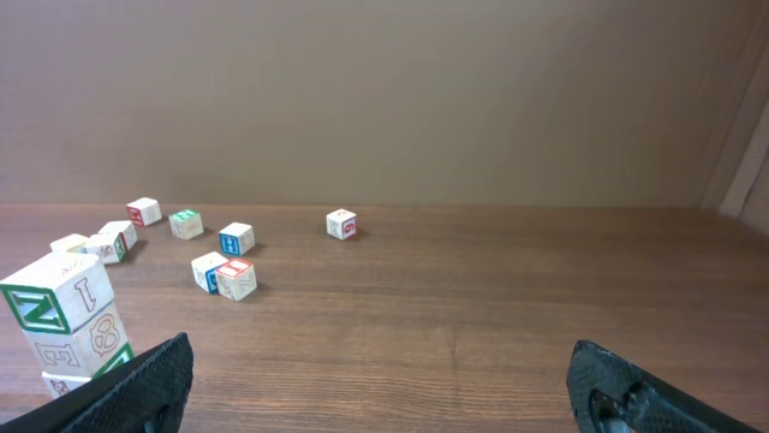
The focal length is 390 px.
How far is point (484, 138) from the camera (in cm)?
59.3
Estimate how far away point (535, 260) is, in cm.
48.5
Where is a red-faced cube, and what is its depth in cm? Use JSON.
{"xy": [340, 220], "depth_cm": 52.3}
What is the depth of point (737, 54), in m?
0.532
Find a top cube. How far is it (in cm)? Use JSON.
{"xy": [142, 209], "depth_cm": 55.8}
